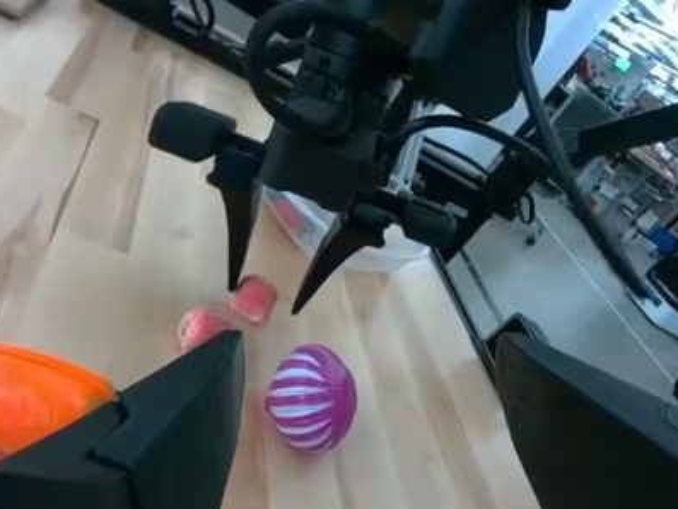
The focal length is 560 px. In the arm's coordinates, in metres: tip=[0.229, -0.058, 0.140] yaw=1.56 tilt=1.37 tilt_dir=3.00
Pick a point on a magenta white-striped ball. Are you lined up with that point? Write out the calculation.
Magenta white-striped ball: pixel (311, 391)
Where the gripper would land if lowered vertically: below the picture
Offset right in the picture ≈ 0.062 m
Offset up in the picture ≈ 0.120 m
Picture right, in the arm's axes = (cos(yaw), sin(yaw)) = (cos(1.56), sin(1.56)) = (0.011, 1.000)
Picture up, in the arm's axes = (-sin(yaw), cos(yaw)) = (-1.000, 0.011)
Move = offset right * picture right + offset up * picture up = 0.062 * (0.011, 1.000) + 0.120 * (-1.000, 0.011) = (-0.119, 0.063) m
Goal = tip + move = (0.229, -0.058) + (-0.119, 0.063) = (0.110, 0.005) m
Length of the move = sqrt((-0.119)^2 + 0.063^2) = 0.135 m
Lined up (within 0.02 m)? 0.135 >= 0.02, so no
